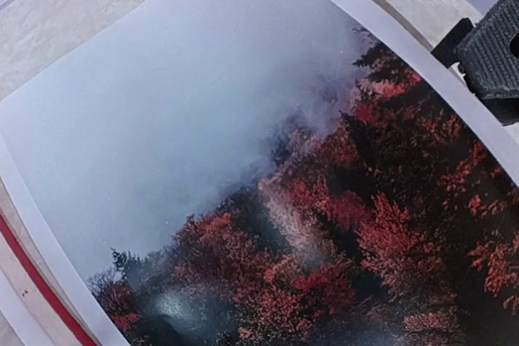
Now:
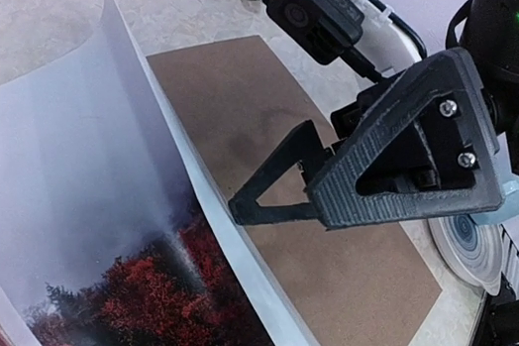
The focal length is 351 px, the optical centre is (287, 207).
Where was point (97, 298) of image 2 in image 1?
[166, 263]
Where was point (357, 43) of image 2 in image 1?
out of view
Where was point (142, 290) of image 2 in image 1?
[217, 252]
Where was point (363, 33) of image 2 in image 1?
out of view
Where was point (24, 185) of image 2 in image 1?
[89, 150]
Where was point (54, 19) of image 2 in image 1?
out of view
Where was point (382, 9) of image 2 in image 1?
out of view
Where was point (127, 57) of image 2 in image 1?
[194, 4]
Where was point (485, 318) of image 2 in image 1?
out of view
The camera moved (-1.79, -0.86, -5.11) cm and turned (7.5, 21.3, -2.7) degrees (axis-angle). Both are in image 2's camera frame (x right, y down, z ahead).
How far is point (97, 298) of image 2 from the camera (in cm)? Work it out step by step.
Same point in image 1: (166, 263)
Lens distortion: too large to triangulate
Depth ≈ 21.8 cm
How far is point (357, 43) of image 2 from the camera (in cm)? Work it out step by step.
Same point in image 1: out of view, so can't triangulate
Depth ≈ 17.3 cm
